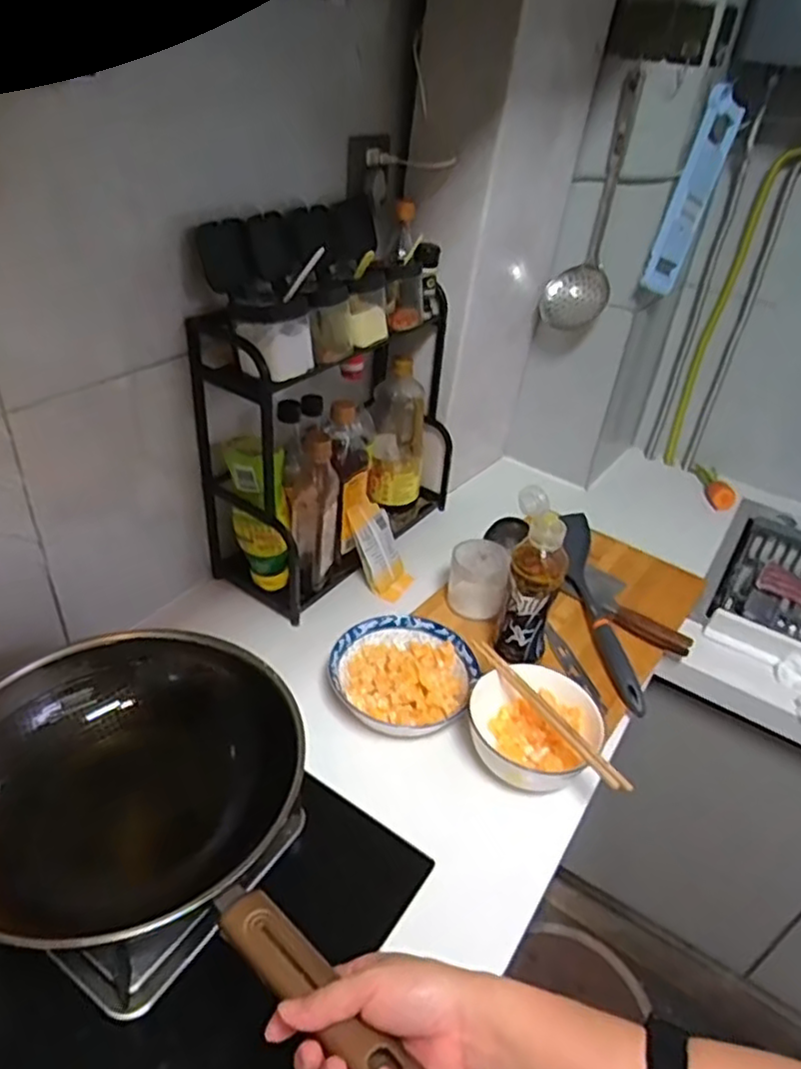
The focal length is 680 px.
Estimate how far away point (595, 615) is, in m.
0.939
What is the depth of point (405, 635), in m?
0.818
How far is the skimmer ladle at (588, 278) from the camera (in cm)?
103.6
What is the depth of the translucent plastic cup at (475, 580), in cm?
95.2
